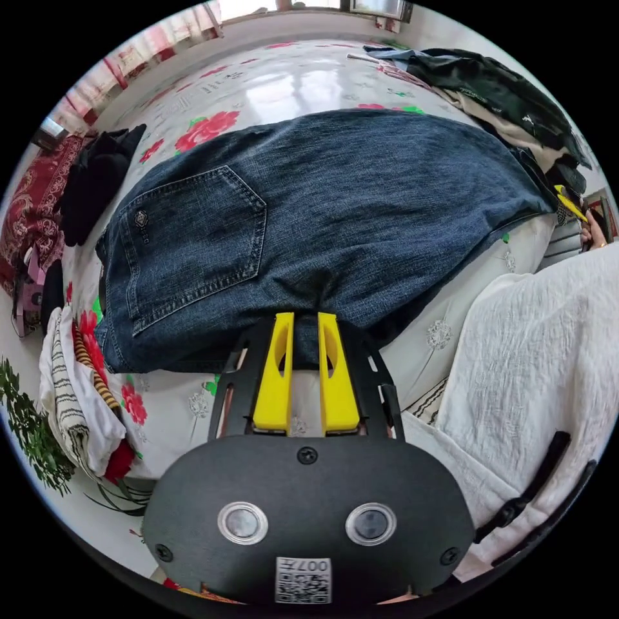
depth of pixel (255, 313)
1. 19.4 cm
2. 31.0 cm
1
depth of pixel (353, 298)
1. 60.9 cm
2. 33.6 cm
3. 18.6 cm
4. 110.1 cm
3
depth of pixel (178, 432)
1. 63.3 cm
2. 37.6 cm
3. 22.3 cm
3
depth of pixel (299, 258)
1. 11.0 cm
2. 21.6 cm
2
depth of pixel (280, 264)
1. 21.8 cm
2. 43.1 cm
1
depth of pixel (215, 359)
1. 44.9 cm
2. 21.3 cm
2
